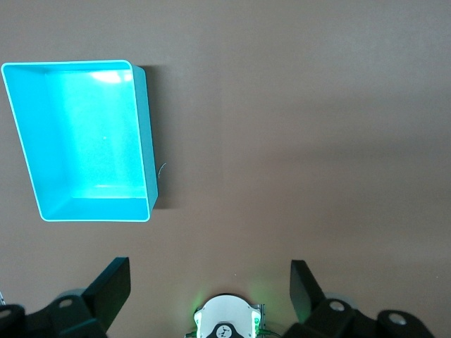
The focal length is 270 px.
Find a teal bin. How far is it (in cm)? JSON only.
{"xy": [80, 112], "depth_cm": 61.3}
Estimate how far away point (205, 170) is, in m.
0.649
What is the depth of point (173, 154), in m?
0.638
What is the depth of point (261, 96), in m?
0.591
